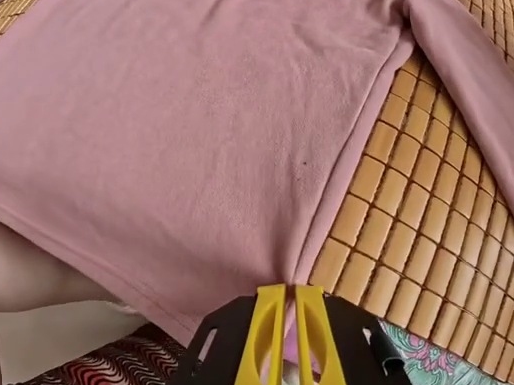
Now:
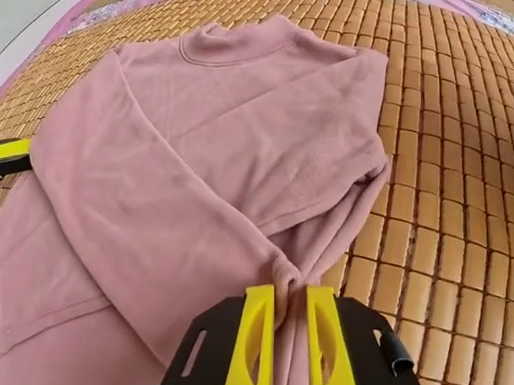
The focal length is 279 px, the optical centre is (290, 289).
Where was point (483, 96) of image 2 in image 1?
[501, 26]
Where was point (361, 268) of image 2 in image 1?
[405, 78]
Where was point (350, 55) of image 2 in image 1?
out of view
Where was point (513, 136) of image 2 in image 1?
out of view
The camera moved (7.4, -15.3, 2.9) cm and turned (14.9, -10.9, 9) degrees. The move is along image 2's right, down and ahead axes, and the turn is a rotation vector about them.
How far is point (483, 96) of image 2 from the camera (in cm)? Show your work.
Match in image 1: (501, 26)
Lens distortion: too large to triangulate
Estimated depth ≈ 26.5 cm
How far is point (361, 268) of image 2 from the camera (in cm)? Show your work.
Match in image 1: (405, 78)
Lens distortion: too large to triangulate
Estimated depth ≈ 22.0 cm
